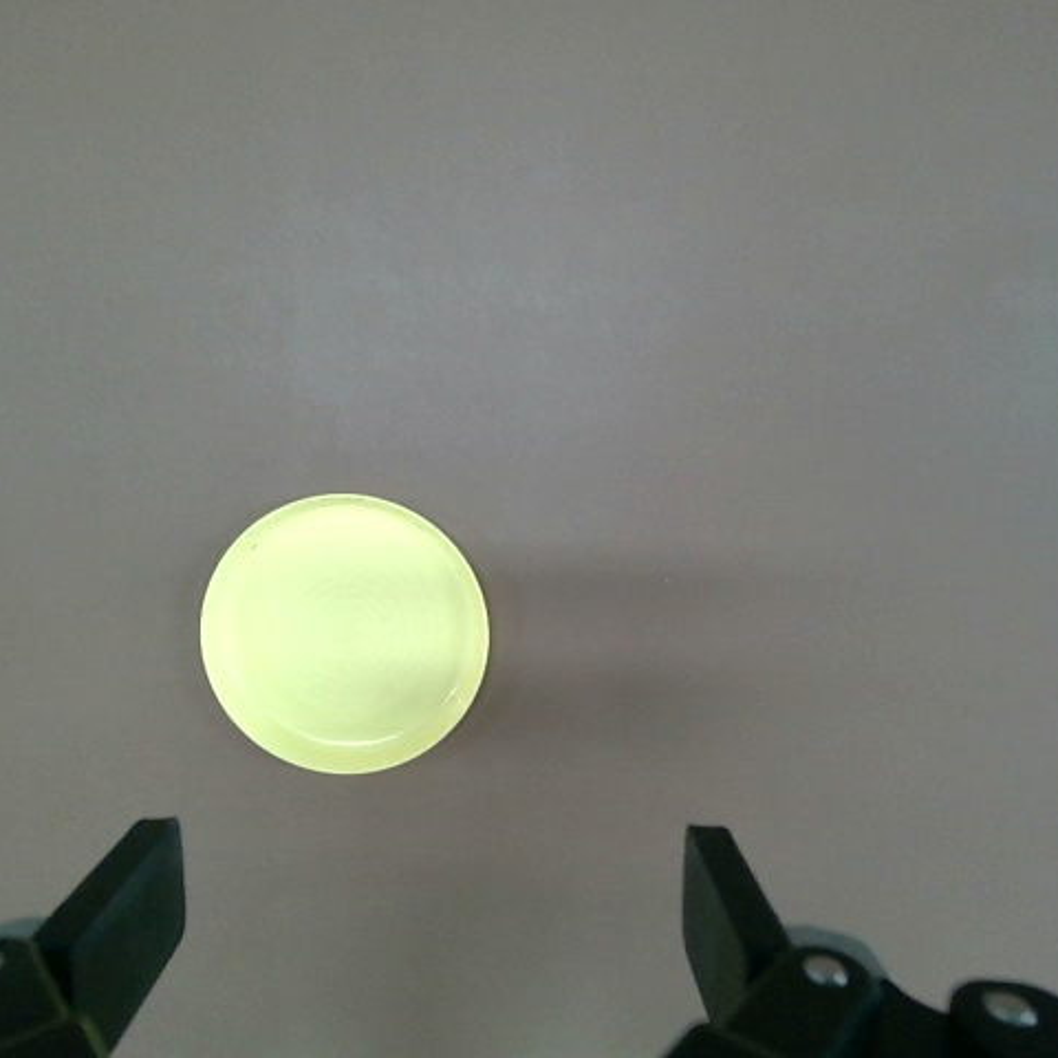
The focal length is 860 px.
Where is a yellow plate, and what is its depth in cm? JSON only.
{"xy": [347, 638], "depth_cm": 56.5}
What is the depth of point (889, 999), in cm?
10.2
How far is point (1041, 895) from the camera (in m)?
0.597
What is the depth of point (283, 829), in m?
0.584
